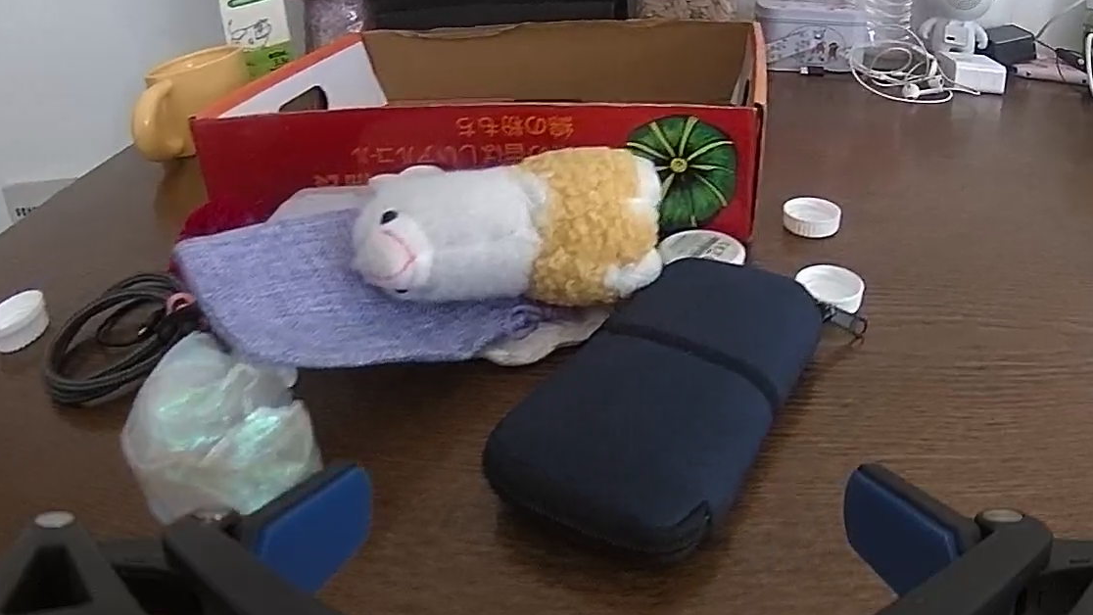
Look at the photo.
With the gripper opened to 3 cm, will the plush sheep at pixel (561, 228) fit between the fingers?
No.
From the image, estimate how long the plush sheep at pixel (561, 228) really is. A rough figure will do.
11 cm.
